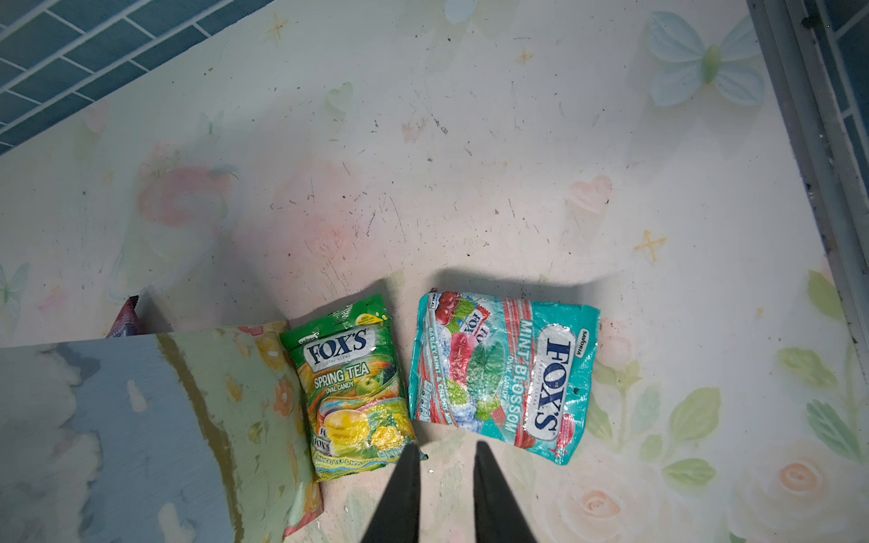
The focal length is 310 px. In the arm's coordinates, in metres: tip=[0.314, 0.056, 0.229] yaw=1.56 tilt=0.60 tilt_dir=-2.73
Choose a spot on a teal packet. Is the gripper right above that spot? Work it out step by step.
Teal packet: at (502, 353)
Spot straight below the gripper: (495, 361)
Error right in the image: about 0.007 m
Error up in the image: about 0.006 m
Image right, in the arm's axes = (cos(yaw), sin(yaw)) = (cos(1.56), sin(1.56)) = (0.011, 1.000)
Image up, in the arm's axes = (-sin(yaw), cos(yaw)) = (-1.000, 0.011)
Move = error right * image right + error up * image up = 0.007 * (0.011, 1.000) + 0.006 * (-1.000, 0.011) = (-0.006, 0.007) m
Goal = tip + move = (0.314, 0.056) + (-0.006, 0.007) = (0.308, 0.063) m
Distance to move = sqrt((-0.006)^2 + 0.007^2) = 0.009 m
Lined up (within 0.02 m)? 0.009 < 0.02, so yes
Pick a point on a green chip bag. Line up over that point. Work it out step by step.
Green chip bag: at (342, 353)
Spot straight below the gripper: (495, 361)
Error right in the image: about -0.156 m
Error up in the image: about 0.001 m
Image right, in the arm's axes = (cos(yaw), sin(yaw)) = (cos(1.56), sin(1.56)) = (0.011, 1.000)
Image up, in the arm's axes = (-sin(yaw), cos(yaw)) = (-1.000, 0.011)
Move = error right * image right + error up * image up = -0.156 * (0.011, 1.000) + 0.001 * (-1.000, 0.011) = (-0.003, -0.156) m
Goal = tip + move = (0.314, 0.056) + (-0.003, -0.156) = (0.311, -0.100) m
Distance to move = sqrt((-0.003)^2 + (-0.156)^2) = 0.156 m
Already lined up (within 0.02 m)? 0.156 >= 0.02, so no
